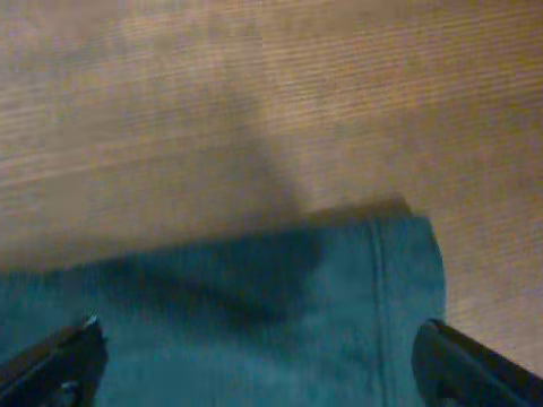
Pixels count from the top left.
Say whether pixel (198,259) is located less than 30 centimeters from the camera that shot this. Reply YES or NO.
YES
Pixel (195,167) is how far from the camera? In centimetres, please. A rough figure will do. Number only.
14
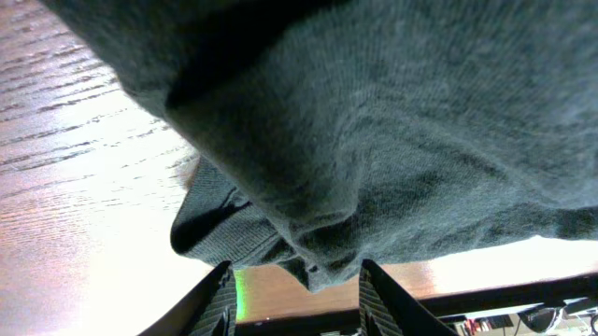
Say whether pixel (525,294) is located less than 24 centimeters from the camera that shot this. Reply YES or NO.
NO
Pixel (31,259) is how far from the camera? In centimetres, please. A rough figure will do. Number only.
15
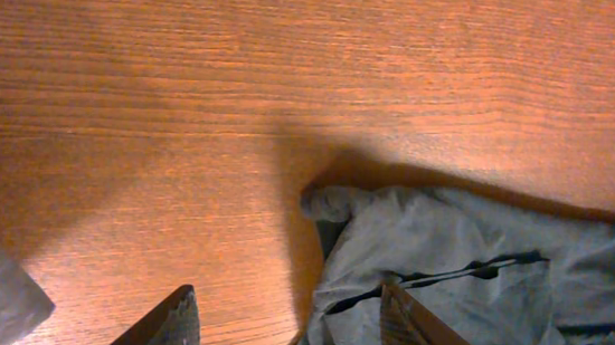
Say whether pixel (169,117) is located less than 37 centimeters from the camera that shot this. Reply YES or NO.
YES
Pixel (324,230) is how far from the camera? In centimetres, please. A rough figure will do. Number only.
26
